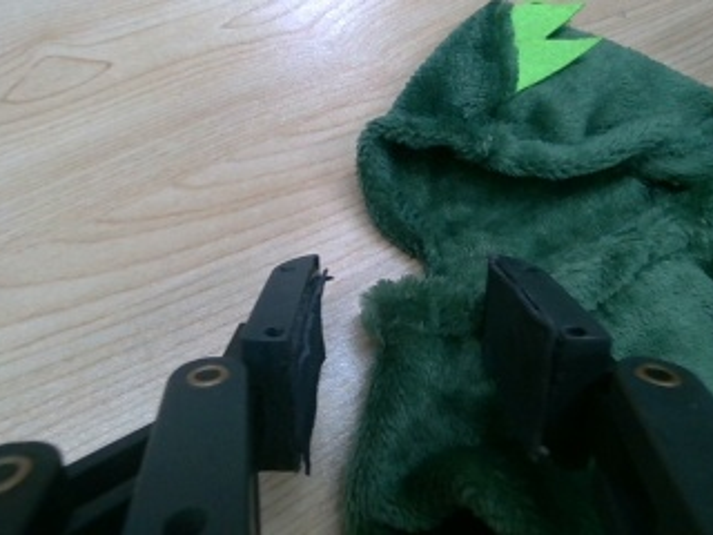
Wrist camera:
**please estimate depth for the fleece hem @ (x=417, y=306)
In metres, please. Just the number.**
0.086

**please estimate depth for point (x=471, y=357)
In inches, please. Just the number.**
3.4

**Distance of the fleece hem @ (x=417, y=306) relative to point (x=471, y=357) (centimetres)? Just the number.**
1.4

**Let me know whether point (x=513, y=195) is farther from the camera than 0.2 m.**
No.

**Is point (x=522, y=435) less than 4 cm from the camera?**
No.

